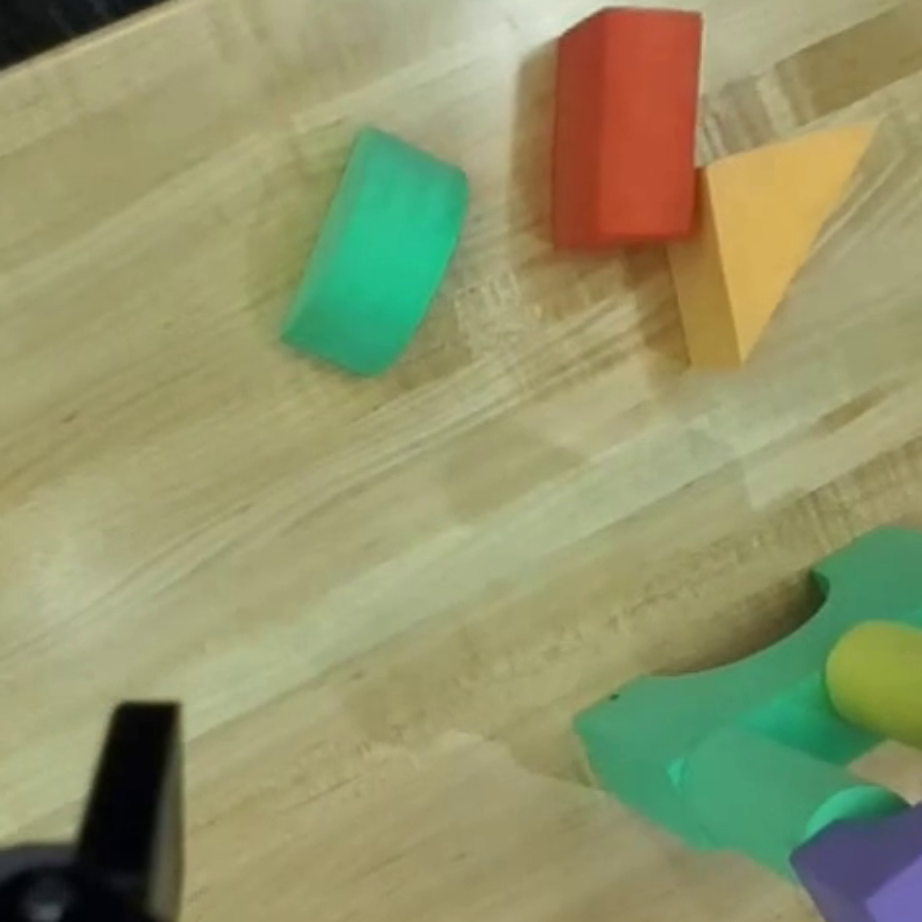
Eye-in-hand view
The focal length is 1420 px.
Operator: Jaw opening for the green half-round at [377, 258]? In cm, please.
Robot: About 4.3 centimeters across.
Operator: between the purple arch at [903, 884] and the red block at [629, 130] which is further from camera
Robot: That's the red block.
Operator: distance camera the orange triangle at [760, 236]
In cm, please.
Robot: Roughly 49.8 centimeters from the viewpoint.
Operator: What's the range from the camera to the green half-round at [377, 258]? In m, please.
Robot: Roughly 0.465 meters from the viewpoint.
